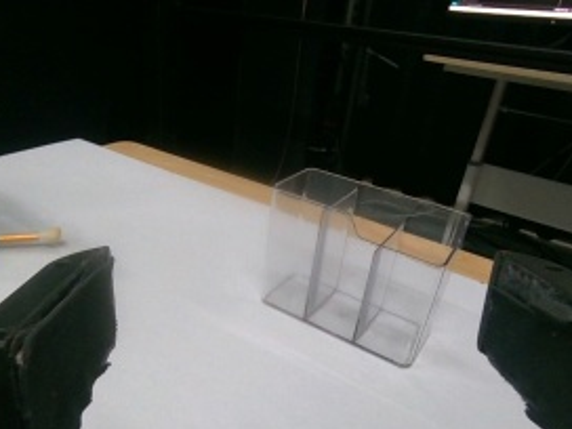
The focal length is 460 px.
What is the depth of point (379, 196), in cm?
34.2
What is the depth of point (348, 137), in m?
1.678
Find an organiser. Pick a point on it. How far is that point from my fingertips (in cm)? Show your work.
Where the fingertips would meet: pixel (287, 278), depth ≈ 11.2 cm
Organiser: pixel (364, 240), depth ≈ 30.1 cm
Forward = object depth − fingertip depth = 30.1 − 11.2 = 18.9 cm
Right of the fingertips ≈ 6.6 cm
Down from the fingertips ≈ -1.4 cm
Straight-line distance = √(forward² + right² + down²) = √(18.9² + 6.6² + (-1.4)²) = 20.1 cm
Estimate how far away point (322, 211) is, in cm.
31.0
